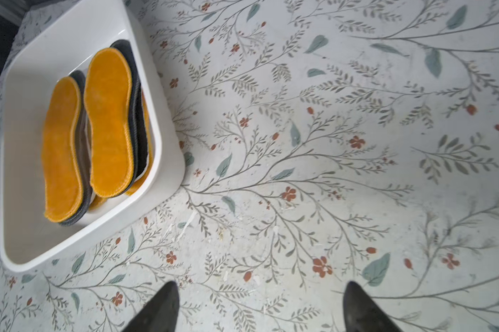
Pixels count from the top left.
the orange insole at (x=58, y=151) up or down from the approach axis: down
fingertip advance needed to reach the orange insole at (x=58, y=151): 9.8 inches
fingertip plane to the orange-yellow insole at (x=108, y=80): 12.0 inches
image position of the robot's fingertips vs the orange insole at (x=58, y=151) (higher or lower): lower
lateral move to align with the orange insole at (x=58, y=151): left 11.7 inches
